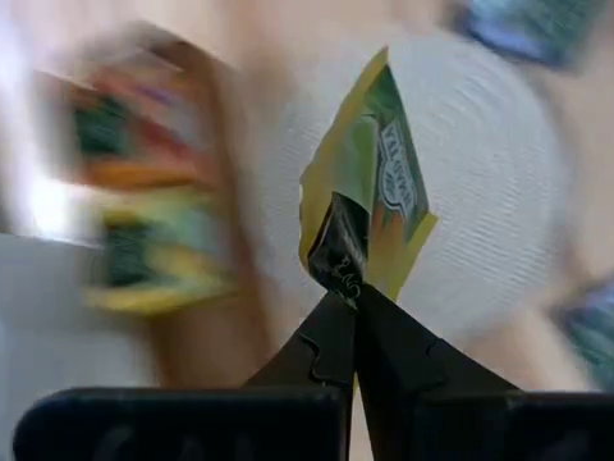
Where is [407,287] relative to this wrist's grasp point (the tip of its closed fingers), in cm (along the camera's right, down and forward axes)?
(4.8, 1.5, 14.6)

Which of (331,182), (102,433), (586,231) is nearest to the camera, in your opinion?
(102,433)

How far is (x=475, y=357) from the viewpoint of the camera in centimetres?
24.9

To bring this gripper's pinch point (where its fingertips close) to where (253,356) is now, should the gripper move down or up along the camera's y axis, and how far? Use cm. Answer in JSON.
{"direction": "down", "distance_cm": 6.3}

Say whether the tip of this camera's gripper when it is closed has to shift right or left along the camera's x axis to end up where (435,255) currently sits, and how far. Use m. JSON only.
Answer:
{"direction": "right", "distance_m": 0.064}

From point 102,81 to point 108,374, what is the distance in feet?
0.62

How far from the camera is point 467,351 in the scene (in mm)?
249

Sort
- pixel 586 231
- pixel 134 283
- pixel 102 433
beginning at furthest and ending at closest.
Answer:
pixel 134 283 > pixel 586 231 > pixel 102 433

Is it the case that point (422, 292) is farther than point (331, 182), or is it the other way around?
point (422, 292)

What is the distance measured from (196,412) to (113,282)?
0.26 meters

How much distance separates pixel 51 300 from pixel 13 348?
0.129 feet

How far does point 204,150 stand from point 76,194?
134 mm

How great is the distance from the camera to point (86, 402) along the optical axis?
0.03m

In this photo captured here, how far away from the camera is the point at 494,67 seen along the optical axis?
0.24 metres

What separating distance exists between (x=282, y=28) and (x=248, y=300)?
183mm

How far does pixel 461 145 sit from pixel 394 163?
0.14 metres

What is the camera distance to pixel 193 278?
0.863 feet

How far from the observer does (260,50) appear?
283 millimetres

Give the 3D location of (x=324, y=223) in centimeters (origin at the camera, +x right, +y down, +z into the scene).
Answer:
(0.4, -0.2, 9.7)

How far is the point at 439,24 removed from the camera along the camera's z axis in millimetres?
249

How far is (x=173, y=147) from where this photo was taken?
259 millimetres

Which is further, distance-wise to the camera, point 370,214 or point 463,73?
point 463,73

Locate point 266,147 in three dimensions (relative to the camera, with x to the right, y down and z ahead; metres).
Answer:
(-0.027, -0.055, 0.277)

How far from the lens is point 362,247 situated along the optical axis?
10.1 centimetres

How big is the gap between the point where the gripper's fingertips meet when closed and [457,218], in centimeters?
15.7

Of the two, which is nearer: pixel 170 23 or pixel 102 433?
pixel 102 433

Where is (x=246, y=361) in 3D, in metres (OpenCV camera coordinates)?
(-0.040, 0.087, 0.276)
